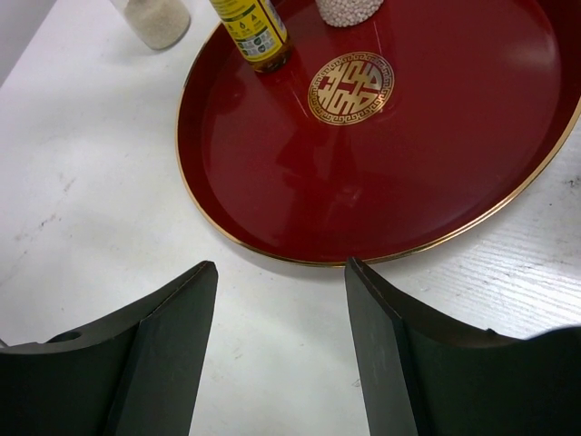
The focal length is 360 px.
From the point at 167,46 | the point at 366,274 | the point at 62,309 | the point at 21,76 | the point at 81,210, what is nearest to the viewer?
the point at 366,274

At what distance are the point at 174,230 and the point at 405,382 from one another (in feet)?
0.88

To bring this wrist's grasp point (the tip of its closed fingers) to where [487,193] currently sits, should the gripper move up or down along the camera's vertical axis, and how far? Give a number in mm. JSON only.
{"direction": "up", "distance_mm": 36}

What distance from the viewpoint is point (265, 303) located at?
25.4 centimetres

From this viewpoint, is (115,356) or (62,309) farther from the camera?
(62,309)

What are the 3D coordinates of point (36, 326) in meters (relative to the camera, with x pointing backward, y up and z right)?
(-0.333, -0.100, -0.241)

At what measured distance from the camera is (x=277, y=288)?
254 mm

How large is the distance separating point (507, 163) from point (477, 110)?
4.5 centimetres

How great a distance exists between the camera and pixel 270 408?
0.748 ft

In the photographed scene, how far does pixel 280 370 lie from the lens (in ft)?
0.77

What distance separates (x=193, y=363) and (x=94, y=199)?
1.015 feet

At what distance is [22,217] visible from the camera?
0.40 meters

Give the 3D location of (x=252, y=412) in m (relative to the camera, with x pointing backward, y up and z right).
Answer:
(-0.231, -0.125, -0.026)

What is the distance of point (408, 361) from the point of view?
7.0 cm

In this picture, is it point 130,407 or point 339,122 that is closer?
point 130,407

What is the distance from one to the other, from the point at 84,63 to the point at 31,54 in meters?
0.15

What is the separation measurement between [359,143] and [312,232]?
0.07 m

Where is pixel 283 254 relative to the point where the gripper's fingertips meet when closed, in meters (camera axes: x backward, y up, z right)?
(-0.089, -0.003, -0.001)

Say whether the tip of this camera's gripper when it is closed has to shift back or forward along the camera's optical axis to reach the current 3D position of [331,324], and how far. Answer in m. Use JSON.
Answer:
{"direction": "forward", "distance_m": 0.082}

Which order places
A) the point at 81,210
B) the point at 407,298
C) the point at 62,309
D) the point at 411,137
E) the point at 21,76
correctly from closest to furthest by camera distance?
the point at 407,298, the point at 411,137, the point at 62,309, the point at 81,210, the point at 21,76

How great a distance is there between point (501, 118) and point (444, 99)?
1.58 inches

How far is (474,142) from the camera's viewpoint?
0.23 m

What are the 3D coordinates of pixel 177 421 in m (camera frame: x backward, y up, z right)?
(-0.100, -0.056, -0.032)

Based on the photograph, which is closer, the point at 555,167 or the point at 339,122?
the point at 555,167

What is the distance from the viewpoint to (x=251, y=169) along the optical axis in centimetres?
29.4

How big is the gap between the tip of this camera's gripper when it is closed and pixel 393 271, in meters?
0.11

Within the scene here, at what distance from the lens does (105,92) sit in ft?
1.40
